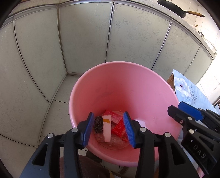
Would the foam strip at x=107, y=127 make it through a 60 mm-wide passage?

yes

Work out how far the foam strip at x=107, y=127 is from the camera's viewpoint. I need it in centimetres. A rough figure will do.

about 26 cm

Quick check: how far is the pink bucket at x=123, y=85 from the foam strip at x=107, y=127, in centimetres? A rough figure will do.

about 15 cm

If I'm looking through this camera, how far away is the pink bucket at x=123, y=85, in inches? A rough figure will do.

about 10 in

